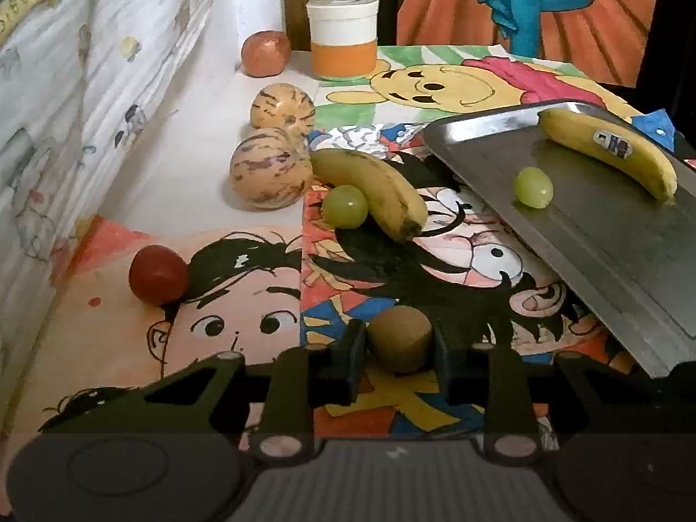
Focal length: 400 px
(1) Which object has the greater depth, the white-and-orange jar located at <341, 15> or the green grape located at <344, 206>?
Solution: The white-and-orange jar.
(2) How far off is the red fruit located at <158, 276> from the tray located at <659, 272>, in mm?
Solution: 279 mm.
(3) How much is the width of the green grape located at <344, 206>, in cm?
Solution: 2.6 cm.
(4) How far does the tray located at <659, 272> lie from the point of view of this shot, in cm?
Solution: 20.7 cm.
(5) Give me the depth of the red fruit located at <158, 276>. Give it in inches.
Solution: 6.7 in.
